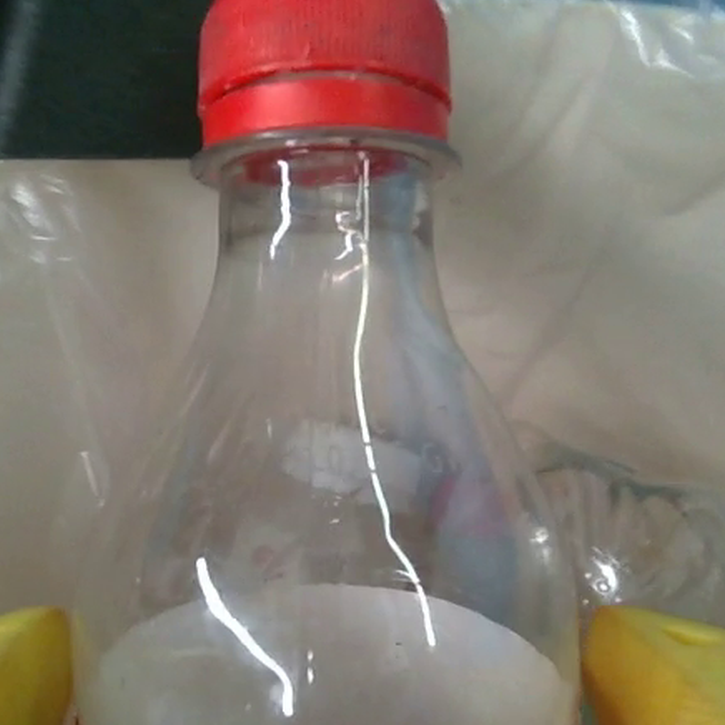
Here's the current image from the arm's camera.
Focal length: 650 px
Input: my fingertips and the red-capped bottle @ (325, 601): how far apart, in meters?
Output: 0.029
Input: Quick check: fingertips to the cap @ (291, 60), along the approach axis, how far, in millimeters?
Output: 12
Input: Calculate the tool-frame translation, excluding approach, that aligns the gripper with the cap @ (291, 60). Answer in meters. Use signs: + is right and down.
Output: -0.004, -0.074
